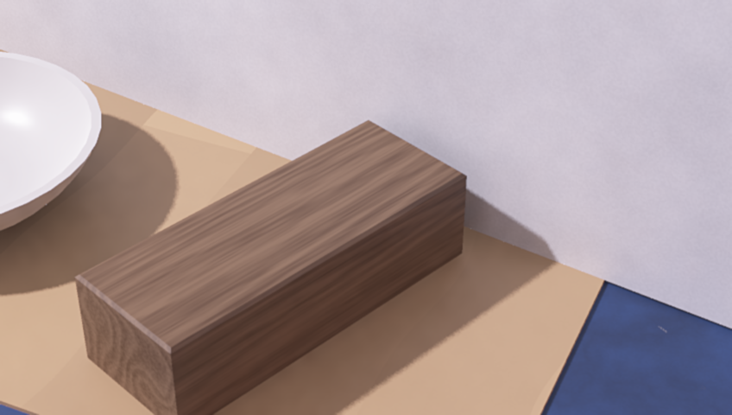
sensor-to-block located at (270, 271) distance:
35cm
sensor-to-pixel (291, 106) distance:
43cm
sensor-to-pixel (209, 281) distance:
34cm
